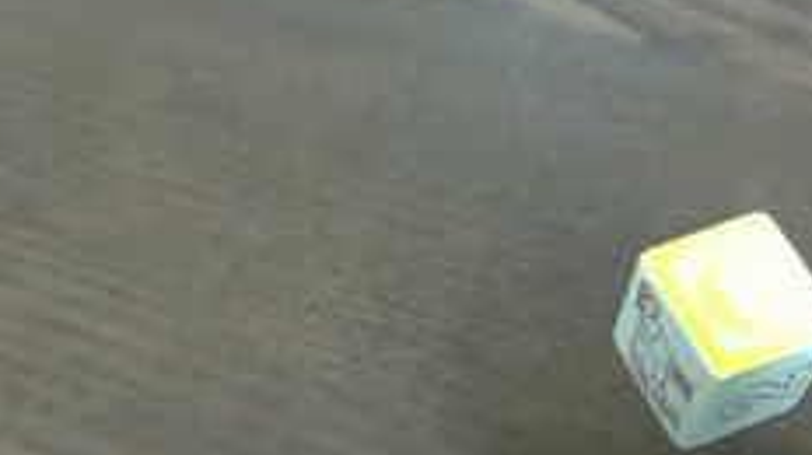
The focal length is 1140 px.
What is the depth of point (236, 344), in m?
0.23
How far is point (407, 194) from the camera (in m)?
0.26
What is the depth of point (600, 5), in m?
0.30
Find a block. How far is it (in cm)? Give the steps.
Pixel: (729, 323)
Opposite edges: (683, 240), (771, 416)
Size in the image = sqrt((771 - 683)^2 + (416 - 240)^2) = 197 px
Real size: about 3.9 cm
Distance from the camera = focal length * real size / size in the image = 1140 * 3.9 / 197 = 22.6 cm
